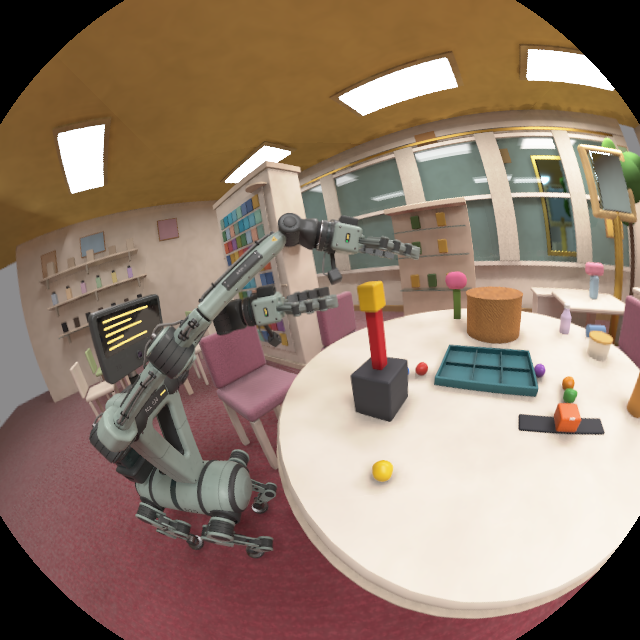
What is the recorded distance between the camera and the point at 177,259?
4.26 m

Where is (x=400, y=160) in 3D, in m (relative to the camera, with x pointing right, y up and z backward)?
(1.318, 2.611, -2.895)

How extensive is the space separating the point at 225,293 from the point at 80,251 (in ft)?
17.16

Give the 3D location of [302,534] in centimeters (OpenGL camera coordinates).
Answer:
(-8.4, -102.5, -73.2)

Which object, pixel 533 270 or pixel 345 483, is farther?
pixel 533 270

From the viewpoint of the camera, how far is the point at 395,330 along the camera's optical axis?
108.0cm

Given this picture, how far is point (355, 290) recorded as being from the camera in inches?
177.95

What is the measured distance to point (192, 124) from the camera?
1.72m

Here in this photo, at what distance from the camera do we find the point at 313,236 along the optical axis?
397 mm

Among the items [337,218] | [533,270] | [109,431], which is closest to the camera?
[109,431]

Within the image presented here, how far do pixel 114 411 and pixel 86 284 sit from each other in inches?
190.58

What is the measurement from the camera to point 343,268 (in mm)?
4380

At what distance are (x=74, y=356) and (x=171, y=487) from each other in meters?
4.72

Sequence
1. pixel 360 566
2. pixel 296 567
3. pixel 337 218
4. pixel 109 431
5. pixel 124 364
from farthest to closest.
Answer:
pixel 337 218 > pixel 296 567 > pixel 124 364 > pixel 109 431 > pixel 360 566

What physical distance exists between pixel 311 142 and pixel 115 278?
4346mm

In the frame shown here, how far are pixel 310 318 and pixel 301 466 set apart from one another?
2094 mm

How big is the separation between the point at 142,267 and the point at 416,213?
517.1 cm

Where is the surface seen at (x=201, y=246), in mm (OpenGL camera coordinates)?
(-2816, 1746, -4671)

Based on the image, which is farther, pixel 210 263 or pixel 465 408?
pixel 210 263

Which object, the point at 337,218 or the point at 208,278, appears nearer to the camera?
the point at 337,218

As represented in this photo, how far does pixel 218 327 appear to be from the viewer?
44.8 centimetres

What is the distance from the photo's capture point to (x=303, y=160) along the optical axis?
12.312 ft

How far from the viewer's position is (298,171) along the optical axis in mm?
2176
